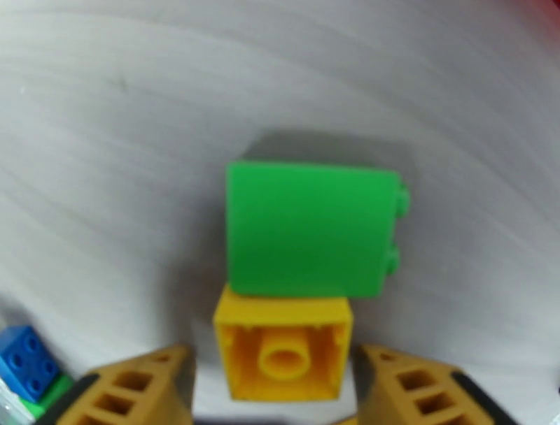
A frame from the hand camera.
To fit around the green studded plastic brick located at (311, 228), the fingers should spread 38 mm.
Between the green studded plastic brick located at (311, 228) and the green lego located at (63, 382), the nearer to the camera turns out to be the green studded plastic brick.
